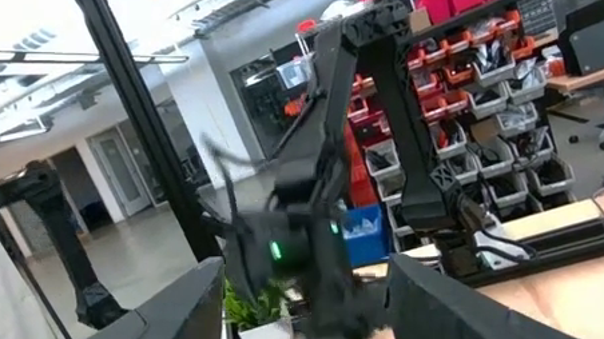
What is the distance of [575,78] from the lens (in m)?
2.033

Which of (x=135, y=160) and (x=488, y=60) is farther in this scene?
(x=135, y=160)

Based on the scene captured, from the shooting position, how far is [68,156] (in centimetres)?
479.0

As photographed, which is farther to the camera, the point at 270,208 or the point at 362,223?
the point at 362,223

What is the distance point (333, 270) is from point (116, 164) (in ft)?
16.260

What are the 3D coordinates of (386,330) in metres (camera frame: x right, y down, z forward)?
(0.119, 0.229, 0.609)

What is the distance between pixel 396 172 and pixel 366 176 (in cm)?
36.3

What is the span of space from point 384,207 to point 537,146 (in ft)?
2.534

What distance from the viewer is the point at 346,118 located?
1.633 ft

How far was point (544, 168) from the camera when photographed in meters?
2.166

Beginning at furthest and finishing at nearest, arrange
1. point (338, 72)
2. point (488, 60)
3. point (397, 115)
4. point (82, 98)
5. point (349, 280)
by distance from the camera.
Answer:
1. point (82, 98)
2. point (488, 60)
3. point (397, 115)
4. point (338, 72)
5. point (349, 280)

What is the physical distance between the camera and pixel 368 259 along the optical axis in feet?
7.242

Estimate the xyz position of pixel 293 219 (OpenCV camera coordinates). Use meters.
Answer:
(-0.009, 0.049, 0.417)

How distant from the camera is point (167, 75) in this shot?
17.502 feet

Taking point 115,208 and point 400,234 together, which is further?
point 115,208

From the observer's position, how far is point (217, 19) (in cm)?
518.6

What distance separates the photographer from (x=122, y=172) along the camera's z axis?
15.975 ft

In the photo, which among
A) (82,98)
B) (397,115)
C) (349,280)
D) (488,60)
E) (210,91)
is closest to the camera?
(349,280)

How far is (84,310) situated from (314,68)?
1.882 ft

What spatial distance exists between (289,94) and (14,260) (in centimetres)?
190.7

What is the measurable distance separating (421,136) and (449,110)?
1639 millimetres

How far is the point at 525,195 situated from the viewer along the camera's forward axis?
215.2 cm

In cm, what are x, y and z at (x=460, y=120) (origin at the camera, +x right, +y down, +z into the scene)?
(75.5, -23.0, 217.3)
